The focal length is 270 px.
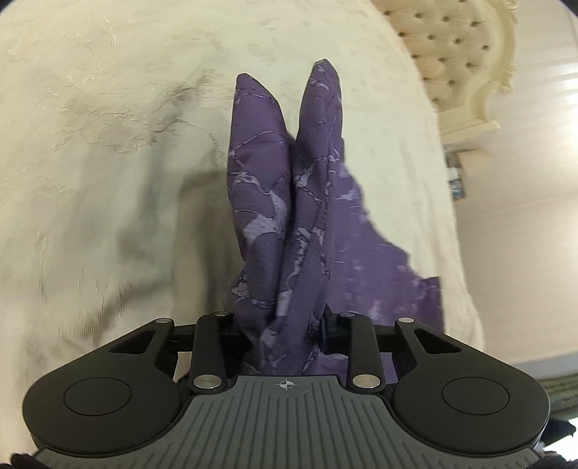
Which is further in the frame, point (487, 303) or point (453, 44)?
point (487, 303)

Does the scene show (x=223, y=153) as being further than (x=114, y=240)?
Yes

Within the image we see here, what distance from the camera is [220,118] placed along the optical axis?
20.8cm

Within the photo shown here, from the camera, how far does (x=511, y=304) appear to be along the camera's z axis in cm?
139.5

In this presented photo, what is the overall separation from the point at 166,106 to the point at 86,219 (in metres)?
0.103

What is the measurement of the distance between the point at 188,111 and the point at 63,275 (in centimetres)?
15.0

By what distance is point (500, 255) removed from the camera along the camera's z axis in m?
1.582

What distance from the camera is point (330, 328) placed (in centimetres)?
9.9

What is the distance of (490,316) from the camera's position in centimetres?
147.7

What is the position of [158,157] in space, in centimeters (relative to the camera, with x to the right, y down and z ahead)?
(-8.7, -6.0, 16.3)

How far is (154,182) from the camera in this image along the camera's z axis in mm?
160

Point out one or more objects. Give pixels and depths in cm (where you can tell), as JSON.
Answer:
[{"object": "purple patterned garment", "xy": [275, 202]}, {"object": "tufted cream headboard", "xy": [459, 47], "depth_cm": 92.3}, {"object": "cream embroidered bedspread", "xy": [107, 162], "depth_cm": 13.7}]

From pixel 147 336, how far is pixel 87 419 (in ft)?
0.149

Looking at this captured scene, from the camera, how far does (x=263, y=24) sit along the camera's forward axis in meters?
0.288

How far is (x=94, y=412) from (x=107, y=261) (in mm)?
115

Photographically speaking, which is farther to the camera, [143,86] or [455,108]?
[455,108]

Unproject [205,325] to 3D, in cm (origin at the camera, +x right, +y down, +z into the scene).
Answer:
(-2.9, 2.9, 9.1)

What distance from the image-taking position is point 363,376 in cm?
6.4
